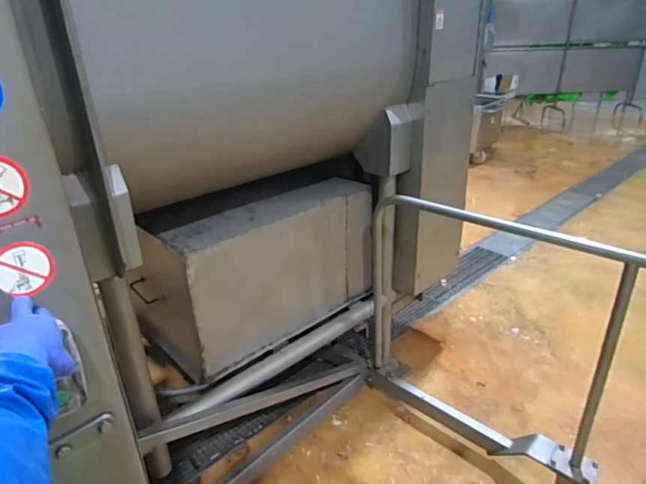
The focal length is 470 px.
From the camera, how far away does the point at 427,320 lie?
103.65 inches

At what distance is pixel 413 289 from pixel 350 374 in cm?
47.4

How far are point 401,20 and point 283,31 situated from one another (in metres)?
0.44

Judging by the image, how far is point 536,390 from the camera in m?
2.10

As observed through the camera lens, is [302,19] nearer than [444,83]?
Yes

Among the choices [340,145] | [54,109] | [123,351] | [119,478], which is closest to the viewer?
[119,478]

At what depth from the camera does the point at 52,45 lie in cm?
90.5

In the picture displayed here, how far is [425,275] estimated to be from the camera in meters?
2.04

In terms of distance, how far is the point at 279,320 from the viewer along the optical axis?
179.6cm

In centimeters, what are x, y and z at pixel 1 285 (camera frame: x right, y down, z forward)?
(-41.2, 5.5, 59.9)

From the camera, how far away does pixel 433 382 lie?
212.5 centimetres

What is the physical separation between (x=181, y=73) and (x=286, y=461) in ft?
4.73

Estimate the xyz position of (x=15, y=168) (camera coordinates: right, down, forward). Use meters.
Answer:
(-0.380, -0.091, 0.577)

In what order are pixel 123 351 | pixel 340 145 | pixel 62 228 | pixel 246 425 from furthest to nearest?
pixel 246 425 > pixel 340 145 > pixel 123 351 > pixel 62 228

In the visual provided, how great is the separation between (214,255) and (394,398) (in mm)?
1086

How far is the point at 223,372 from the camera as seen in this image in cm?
165.2

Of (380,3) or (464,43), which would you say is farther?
(464,43)

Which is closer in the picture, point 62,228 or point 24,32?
point 62,228

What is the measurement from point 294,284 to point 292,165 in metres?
0.47

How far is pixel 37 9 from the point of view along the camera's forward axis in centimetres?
87.5

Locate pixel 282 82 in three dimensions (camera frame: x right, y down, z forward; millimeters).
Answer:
(-121, -478, 1399)

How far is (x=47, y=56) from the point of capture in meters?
0.91

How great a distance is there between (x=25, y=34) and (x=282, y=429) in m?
1.64
